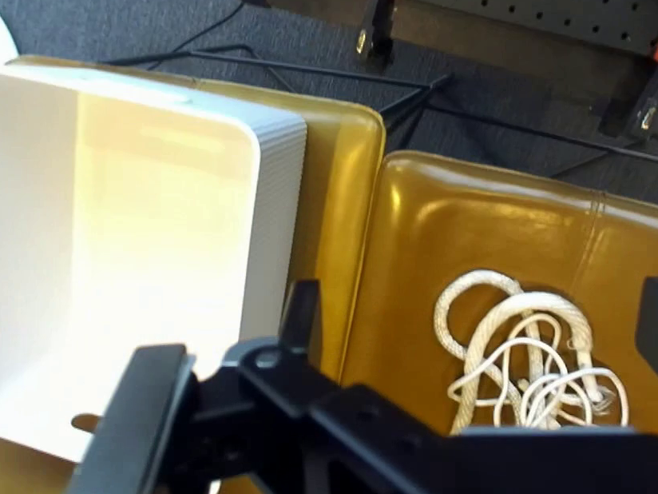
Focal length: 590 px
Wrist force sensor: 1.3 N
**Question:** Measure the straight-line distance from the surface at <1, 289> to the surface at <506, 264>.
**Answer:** Close to 53.3 centimeters.

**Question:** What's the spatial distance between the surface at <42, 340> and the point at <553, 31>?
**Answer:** Best guess: 65.8 centimeters.

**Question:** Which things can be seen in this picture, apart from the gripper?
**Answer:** White bin, pale ropes, golden-brown cushioned surfaces, black cables or rods

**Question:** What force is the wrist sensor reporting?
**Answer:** The wrist sensor is reporting a force of 1.3 N.

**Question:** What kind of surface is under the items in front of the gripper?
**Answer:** Shiny, brownish-gold padded surfaces

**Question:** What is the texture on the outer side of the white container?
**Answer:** It has fine parallel ridges.

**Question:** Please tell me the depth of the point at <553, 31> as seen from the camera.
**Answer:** Roughly 51.9 centimeters from the viewpoint.

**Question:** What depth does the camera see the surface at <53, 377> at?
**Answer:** I'd estimate 72.3 centimeters.

